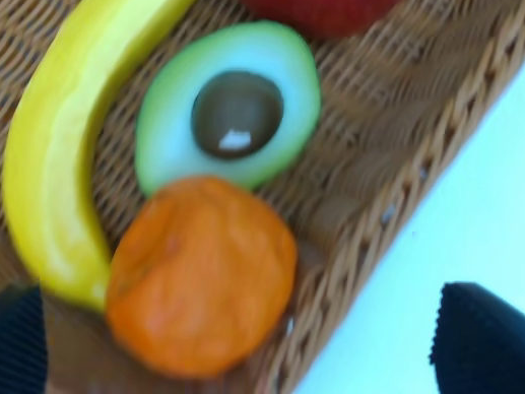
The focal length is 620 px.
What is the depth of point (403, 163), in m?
0.21
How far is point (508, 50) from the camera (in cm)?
20.5
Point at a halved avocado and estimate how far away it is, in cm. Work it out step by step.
Pixel: (230, 110)
Edges: (141, 112), (320, 100)
Apparent size = sqrt((320 - 141)**2 + (112 - 100)**2) = 179 px
Physical size ~ 6.8 cm
Depth = focal length * physical size / apparent size = 620 * 6.8 / 179 = 23.6 cm
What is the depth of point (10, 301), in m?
0.10
